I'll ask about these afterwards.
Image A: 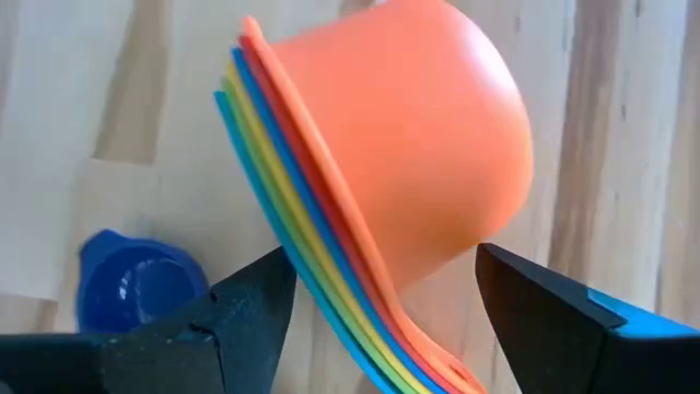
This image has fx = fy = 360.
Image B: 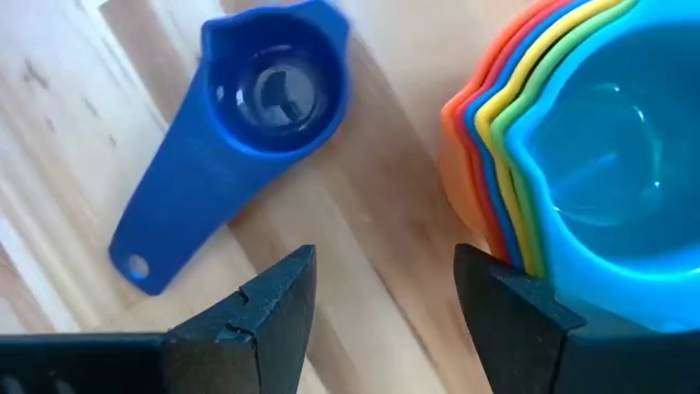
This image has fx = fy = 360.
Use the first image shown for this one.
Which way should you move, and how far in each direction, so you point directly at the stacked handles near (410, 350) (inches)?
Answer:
0.1 inches right; 0.4 inches down
